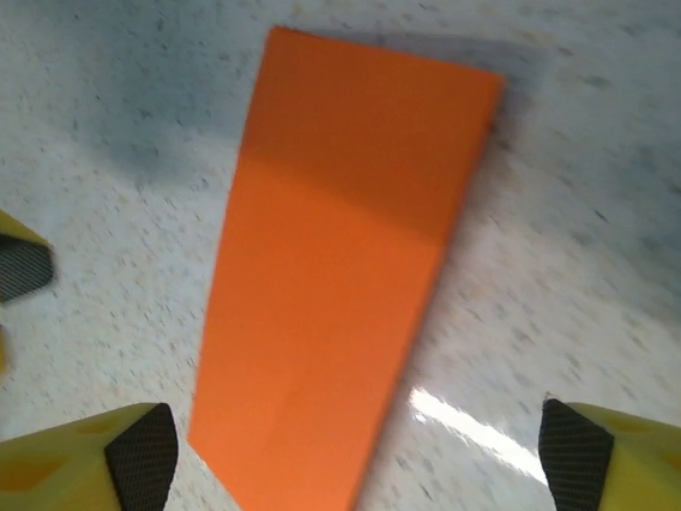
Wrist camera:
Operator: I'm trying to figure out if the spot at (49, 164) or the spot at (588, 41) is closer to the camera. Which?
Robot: The spot at (588, 41)
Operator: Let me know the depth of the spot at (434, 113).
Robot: 13.6 centimetres
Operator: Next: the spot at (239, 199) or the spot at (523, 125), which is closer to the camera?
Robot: The spot at (523, 125)
